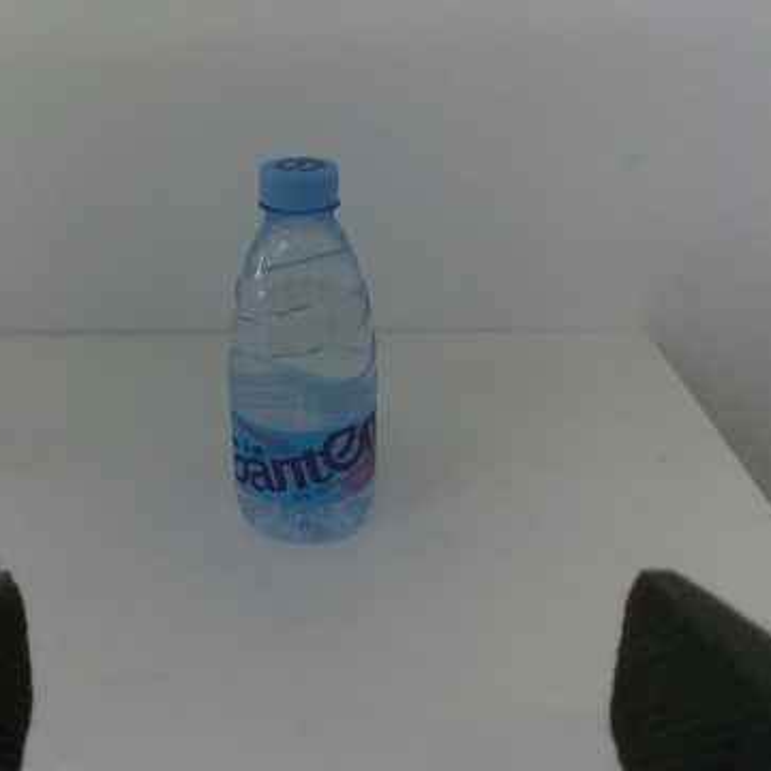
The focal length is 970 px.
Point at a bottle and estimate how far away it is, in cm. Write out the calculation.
Location: (303, 339)
Endpoints: (301, 159), (301, 540)
Size in the image = 540 - 159 = 381 px
Actual size ≈ 16.6 cm
Distance from the camera = focal length × actual size / size in the image = 970 × 16.6 / 381 = 42.3 cm
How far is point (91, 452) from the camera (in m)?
0.518
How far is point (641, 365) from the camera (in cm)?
60.8
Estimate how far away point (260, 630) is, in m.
0.390
